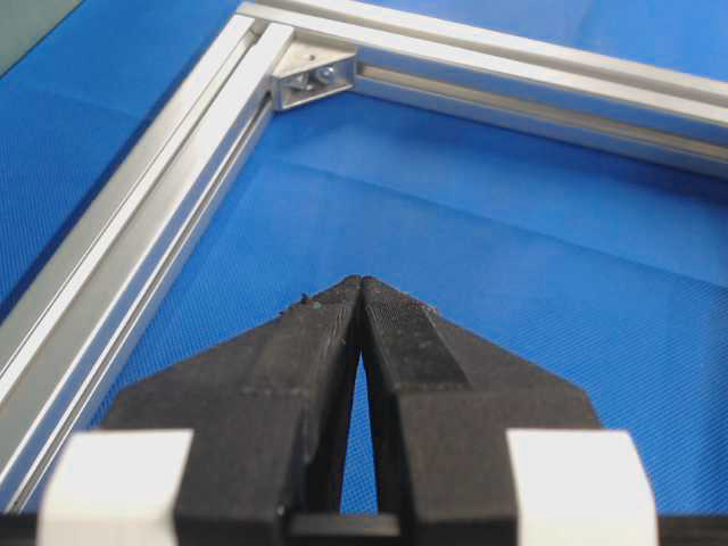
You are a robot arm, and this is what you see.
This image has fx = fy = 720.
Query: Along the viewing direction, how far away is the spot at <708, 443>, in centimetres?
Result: Approximately 22.9 centimetres.
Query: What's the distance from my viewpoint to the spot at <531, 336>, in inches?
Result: 9.9 inches, roughly.
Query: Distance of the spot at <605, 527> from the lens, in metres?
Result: That's 0.061 metres.
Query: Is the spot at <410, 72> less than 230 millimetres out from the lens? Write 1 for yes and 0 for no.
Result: 0
